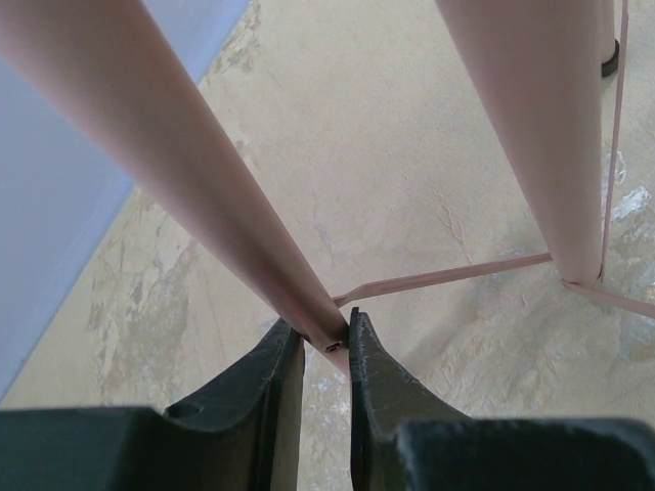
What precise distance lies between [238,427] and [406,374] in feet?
0.137

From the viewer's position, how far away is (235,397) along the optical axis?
0.081 meters

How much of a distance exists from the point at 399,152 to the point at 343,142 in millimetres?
51

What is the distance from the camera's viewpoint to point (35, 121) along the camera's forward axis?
1.372 ft

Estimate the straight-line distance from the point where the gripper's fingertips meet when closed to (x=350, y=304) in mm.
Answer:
157

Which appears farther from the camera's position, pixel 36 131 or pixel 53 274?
pixel 53 274

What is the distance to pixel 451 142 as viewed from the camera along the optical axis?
0.959 ft

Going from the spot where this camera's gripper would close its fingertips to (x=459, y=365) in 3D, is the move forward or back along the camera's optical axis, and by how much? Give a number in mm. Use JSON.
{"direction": "forward", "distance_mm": 109}

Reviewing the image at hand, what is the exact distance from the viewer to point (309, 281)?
0.360ft

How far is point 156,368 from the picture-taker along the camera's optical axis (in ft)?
1.287

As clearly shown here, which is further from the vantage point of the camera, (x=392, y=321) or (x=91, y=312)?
(x=91, y=312)

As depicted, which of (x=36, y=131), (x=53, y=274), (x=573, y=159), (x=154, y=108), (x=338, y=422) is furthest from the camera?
(x=53, y=274)

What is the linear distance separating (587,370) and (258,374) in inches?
7.98

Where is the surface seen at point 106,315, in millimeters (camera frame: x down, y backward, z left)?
(70, -448, 219)

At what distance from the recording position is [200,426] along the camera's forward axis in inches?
2.50

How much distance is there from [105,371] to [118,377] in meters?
0.020

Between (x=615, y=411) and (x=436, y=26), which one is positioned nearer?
(x=615, y=411)

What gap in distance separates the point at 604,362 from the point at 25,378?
56.1cm

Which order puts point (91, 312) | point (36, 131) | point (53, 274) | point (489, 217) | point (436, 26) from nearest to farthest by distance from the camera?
point (489, 217), point (436, 26), point (36, 131), point (91, 312), point (53, 274)

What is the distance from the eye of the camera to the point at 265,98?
0.400m

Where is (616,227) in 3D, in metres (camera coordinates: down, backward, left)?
(-0.010, -0.229, -0.157)

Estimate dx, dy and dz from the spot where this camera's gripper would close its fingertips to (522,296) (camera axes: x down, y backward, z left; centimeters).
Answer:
(0.4, -9.9, -11.3)

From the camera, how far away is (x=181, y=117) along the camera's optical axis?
0.066m

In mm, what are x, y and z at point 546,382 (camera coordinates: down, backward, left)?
(74, -231, -119)

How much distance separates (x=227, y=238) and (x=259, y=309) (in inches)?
10.63

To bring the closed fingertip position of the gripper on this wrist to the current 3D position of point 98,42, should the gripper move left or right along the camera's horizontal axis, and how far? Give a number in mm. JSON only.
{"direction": "left", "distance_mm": 27}

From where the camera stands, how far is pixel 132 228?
0.459 metres
